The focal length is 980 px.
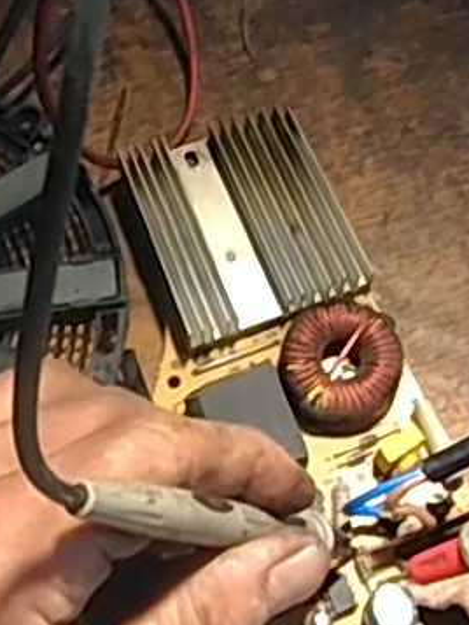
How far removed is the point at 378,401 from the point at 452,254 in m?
0.06

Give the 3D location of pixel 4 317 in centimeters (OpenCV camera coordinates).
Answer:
(-6.5, 0.1, 29.1)

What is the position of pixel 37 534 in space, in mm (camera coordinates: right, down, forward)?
(-33, 37, 179)

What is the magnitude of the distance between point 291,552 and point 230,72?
19.5 centimetres

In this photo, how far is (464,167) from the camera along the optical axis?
1.096 feet

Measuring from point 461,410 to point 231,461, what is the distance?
111 millimetres

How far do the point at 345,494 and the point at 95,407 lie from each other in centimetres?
9.4

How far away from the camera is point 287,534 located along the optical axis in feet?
0.70

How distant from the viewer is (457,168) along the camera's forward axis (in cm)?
33.4

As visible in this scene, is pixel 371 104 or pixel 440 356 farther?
pixel 371 104

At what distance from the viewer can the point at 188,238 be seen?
1.004 ft

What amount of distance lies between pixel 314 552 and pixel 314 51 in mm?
204

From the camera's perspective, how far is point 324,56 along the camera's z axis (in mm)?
355

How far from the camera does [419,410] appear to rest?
0.949 ft

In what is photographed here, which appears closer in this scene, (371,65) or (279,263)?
(279,263)

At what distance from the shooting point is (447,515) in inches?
11.07

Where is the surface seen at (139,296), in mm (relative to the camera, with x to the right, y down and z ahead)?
(-29, -6, 313)

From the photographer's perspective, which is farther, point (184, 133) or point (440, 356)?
point (184, 133)

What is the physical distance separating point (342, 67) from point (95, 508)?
22.8cm

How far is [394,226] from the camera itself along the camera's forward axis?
32.3 centimetres

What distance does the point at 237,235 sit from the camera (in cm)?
31.0
